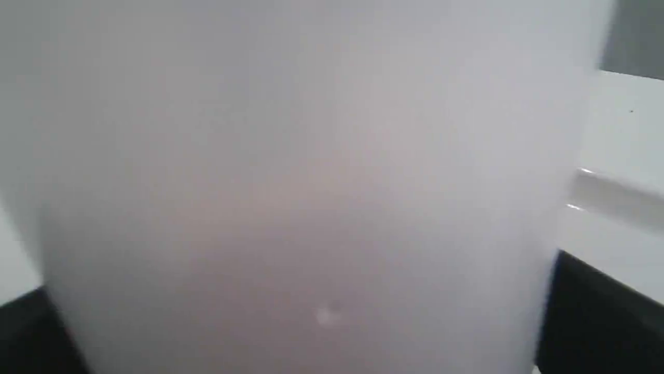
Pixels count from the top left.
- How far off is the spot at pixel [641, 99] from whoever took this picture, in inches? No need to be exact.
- 12 inches
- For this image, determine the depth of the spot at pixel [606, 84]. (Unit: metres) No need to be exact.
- 0.33 metres
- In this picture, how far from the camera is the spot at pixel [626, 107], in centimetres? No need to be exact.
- 30 centimetres
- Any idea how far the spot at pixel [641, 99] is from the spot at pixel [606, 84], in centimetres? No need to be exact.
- 3 centimetres
